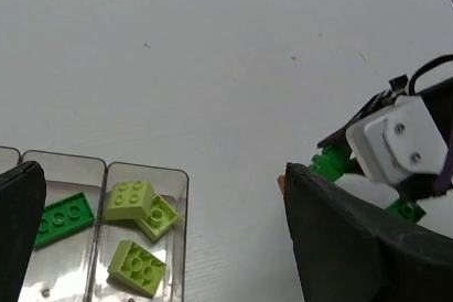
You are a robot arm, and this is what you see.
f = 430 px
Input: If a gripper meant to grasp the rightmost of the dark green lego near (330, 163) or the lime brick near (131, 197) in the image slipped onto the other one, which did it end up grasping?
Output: The lime brick.
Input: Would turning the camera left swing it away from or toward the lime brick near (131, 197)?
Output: Toward.
